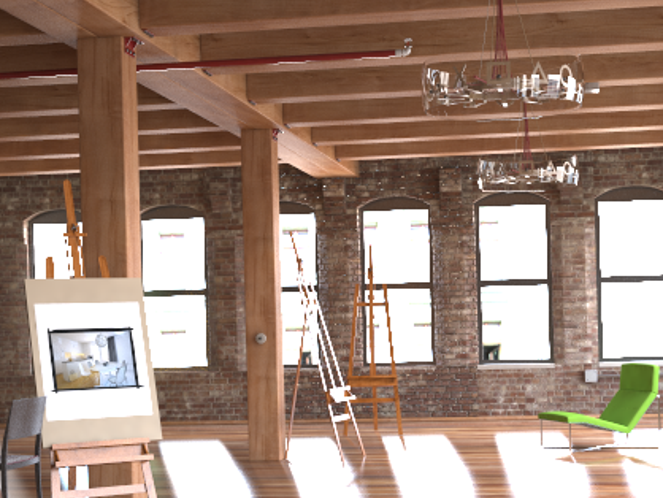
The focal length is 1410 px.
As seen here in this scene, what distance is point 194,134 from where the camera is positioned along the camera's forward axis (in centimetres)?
1472

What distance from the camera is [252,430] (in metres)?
13.0

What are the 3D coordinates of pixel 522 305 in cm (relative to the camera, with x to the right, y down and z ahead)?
(240, 71, 1757)

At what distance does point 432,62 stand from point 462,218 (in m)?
10.8

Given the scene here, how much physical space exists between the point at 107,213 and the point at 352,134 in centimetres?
602

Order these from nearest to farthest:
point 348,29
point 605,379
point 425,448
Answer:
point 348,29, point 425,448, point 605,379

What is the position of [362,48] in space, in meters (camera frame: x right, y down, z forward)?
(0.22, -1.41, 9.98)

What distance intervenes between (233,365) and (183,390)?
75cm

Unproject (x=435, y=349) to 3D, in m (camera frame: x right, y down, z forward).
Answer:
(1.31, 1.28, 17.72)

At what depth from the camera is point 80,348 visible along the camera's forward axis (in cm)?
782

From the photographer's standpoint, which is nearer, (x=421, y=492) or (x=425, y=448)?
(x=421, y=492)

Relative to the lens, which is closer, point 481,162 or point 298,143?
point 481,162

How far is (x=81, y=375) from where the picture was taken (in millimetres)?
7769

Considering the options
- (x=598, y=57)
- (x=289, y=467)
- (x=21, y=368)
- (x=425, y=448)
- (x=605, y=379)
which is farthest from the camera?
(x=21, y=368)

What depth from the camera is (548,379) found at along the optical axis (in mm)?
17328

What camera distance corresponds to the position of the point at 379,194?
698 inches

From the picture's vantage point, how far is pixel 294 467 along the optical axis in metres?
12.4

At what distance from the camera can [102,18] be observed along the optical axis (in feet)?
27.0

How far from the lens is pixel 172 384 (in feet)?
59.4

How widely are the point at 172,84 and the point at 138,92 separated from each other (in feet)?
4.17

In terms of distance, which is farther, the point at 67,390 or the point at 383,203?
the point at 383,203

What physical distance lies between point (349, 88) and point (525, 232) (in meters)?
6.65

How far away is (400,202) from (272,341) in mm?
5298
